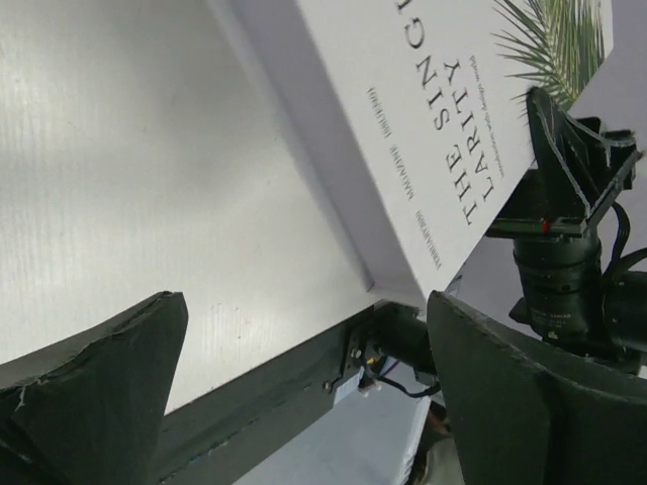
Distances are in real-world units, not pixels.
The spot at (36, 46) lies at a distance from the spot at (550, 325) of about 15 in.
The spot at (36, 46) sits 7 in from the camera.
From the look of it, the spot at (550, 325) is 13 in from the camera.
